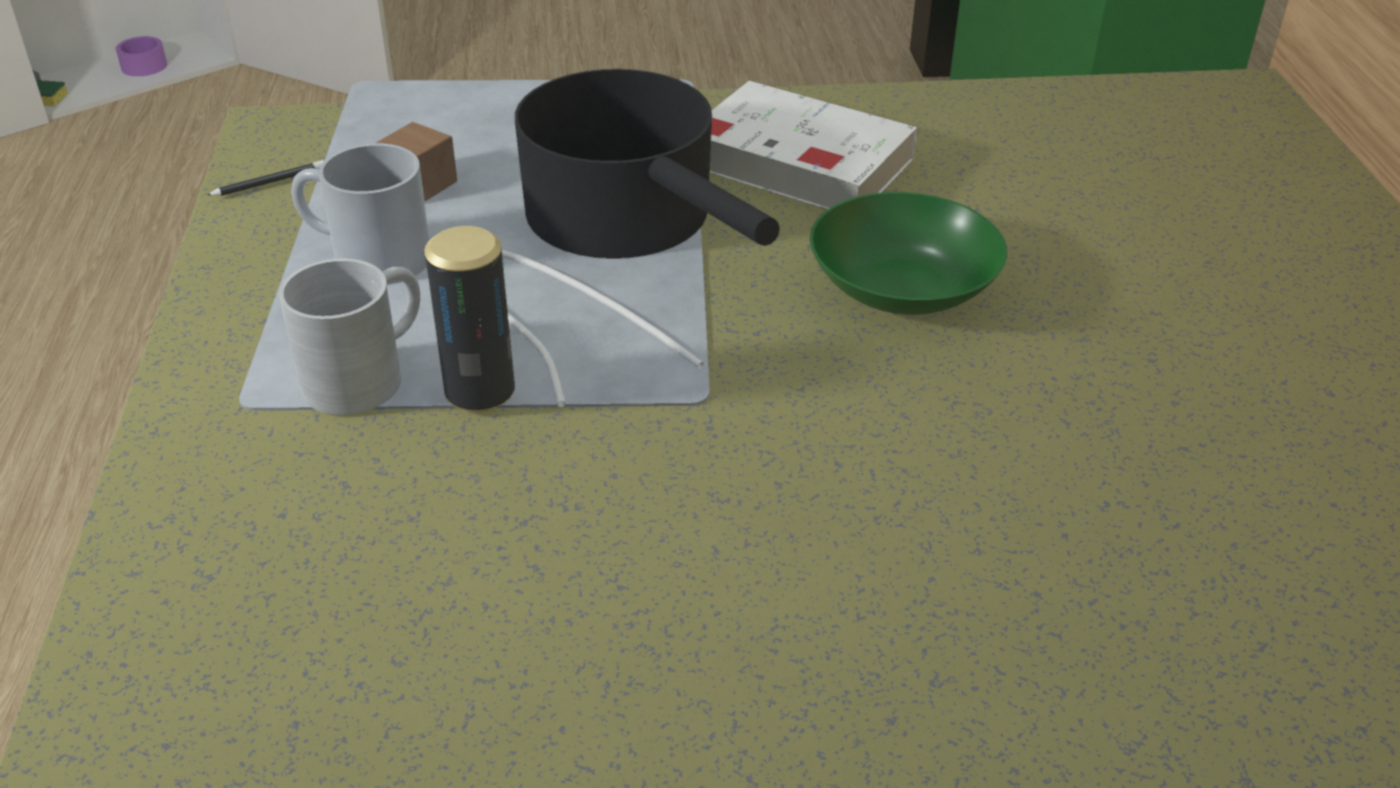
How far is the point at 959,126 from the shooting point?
138.3 cm

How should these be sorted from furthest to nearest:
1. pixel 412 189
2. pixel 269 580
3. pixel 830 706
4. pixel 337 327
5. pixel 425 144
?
1. pixel 425 144
2. pixel 412 189
3. pixel 337 327
4. pixel 269 580
5. pixel 830 706

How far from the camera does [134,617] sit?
0.876 metres

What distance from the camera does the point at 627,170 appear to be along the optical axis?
1133mm

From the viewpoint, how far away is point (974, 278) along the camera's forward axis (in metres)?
1.149

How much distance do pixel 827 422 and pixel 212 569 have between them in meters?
0.441

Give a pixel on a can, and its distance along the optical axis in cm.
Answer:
[471,317], 97.1 cm

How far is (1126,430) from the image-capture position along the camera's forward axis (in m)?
1.024

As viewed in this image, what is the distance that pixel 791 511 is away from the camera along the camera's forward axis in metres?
0.955

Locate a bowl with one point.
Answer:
(907, 251)

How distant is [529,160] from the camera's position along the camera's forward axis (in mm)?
1167

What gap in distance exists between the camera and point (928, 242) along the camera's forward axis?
1196 mm

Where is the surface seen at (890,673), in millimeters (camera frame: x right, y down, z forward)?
(116, 170, 846)

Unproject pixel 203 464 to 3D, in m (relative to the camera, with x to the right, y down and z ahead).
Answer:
(-0.353, 0.050, 0.987)

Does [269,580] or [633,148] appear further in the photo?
[633,148]

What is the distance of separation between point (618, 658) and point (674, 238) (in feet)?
1.496

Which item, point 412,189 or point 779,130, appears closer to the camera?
point 412,189

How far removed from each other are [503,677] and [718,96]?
76.9cm

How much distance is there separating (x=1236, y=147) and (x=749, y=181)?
1.591ft
